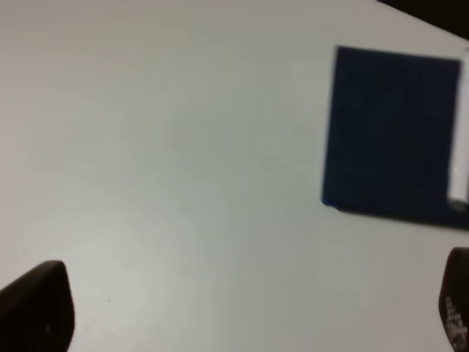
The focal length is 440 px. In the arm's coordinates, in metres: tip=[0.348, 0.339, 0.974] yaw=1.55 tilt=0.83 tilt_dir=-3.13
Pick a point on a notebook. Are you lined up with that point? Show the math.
Notebook: pixel (392, 132)
Where the gripper would land, going straight down: (254, 347)
Error right in the image: about 0.127 m
Error up in the image: about 0.177 m
Image right, in the arm's axes = (cos(yaw), sin(yaw)) = (cos(1.55), sin(1.55)) = (0.021, 1.000)
Image up, in the arm's axes = (-sin(yaw), cos(yaw)) = (-1.000, 0.021)
Move = error right * image right + error up * image up = 0.127 * (0.021, 1.000) + 0.177 * (-1.000, 0.021) = (-0.174, 0.131) m
Target = tip + move = (0.348, 0.339) + (-0.174, 0.131) = (0.174, 0.470) m
Length of the move = sqrt((-0.174)^2 + 0.131^2) = 0.218 m
Lined up (within 0.02 m)? 0.218 >= 0.02, so no
